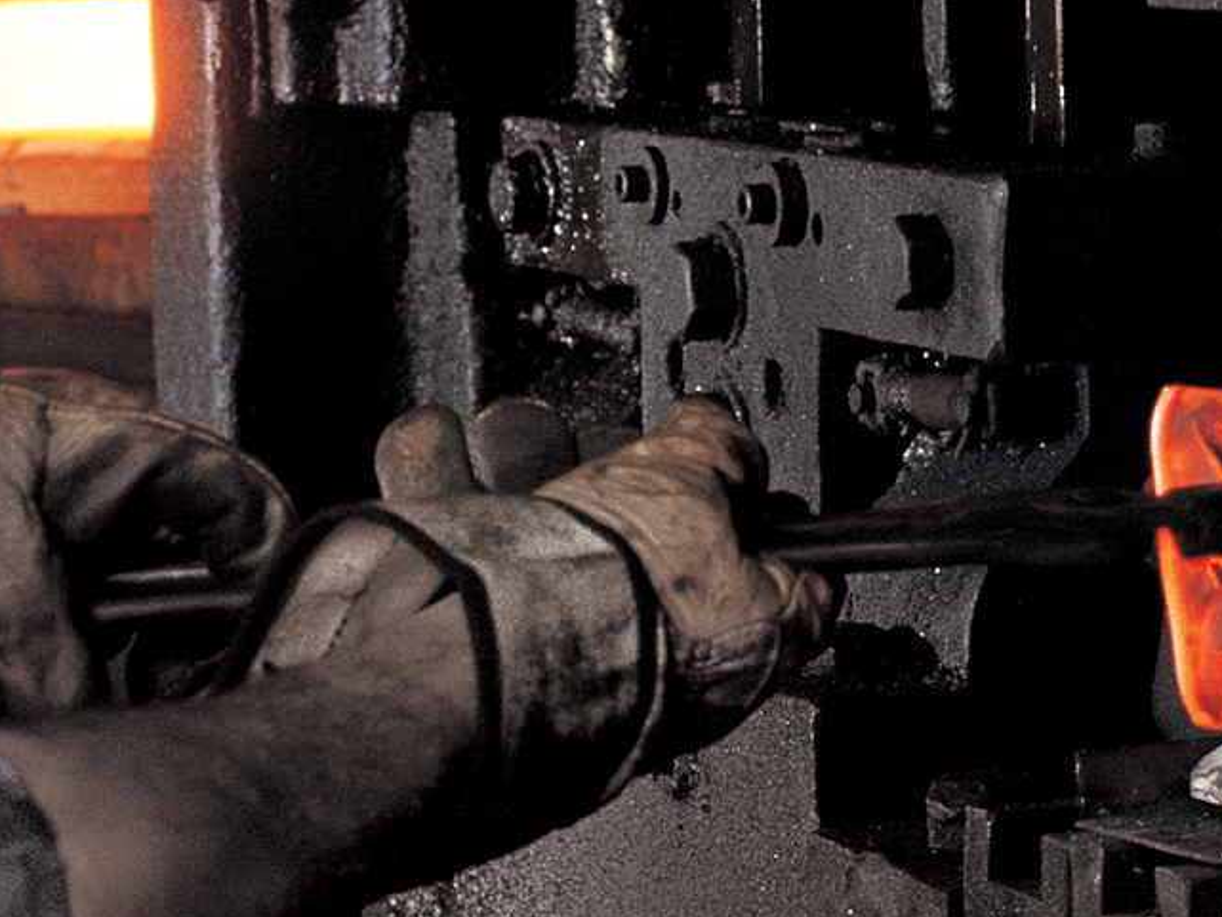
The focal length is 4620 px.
The distance from the leather work glove @ x=0, y=502 to the dirty glove @ x=652, y=527 is 47cm.
The distance separating the metal tongs @ x=858, y=542 and the spot at x=1020, y=437 is roughly 27cm.
Of the spot at x=1020, y=437 and the metal tongs, the lower depth value goes to the metal tongs.
The spot at x=1221, y=668 and the spot at x=298, y=357 are 85cm apart.
The distance between the lens and the leather work glove @ x=0, y=502 is 188cm.
